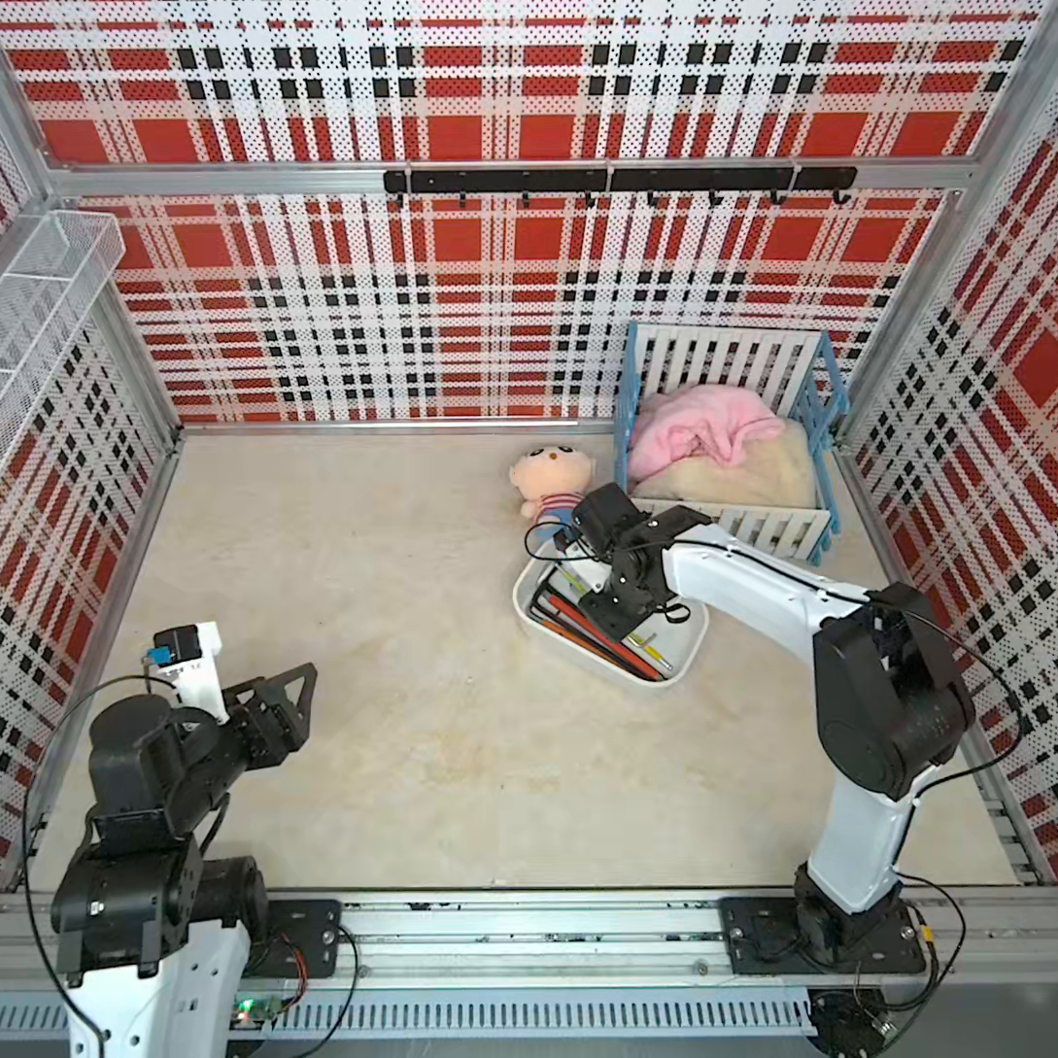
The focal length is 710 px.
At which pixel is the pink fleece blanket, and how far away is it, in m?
(674, 421), 1.009 m
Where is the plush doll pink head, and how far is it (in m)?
(556, 470), 1.067 m
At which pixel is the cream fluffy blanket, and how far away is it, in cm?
(673, 428), 102.1 cm
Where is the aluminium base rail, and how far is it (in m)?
(347, 977), 0.723 m
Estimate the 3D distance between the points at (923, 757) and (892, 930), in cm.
39.1
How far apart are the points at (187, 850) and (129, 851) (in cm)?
3.8
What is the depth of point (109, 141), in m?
0.890
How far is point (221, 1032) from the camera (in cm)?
59.3
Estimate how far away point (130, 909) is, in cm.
47.4
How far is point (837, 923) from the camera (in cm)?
64.6
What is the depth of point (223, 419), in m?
1.274
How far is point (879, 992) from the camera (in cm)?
72.1
